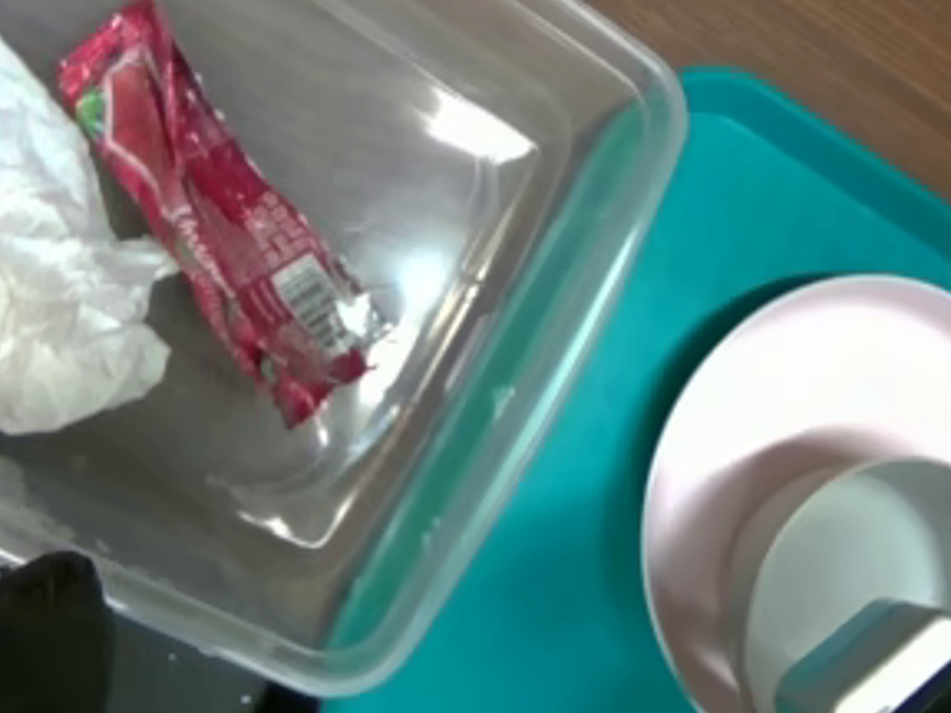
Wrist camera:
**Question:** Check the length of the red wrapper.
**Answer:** 12.7 cm

